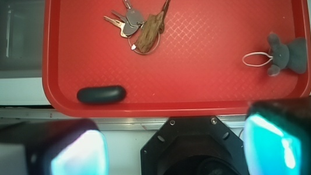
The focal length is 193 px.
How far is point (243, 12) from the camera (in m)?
0.300
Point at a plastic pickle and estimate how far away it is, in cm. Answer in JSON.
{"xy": [101, 94], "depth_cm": 26.4}
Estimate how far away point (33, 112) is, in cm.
28.4
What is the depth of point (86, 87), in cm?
27.2
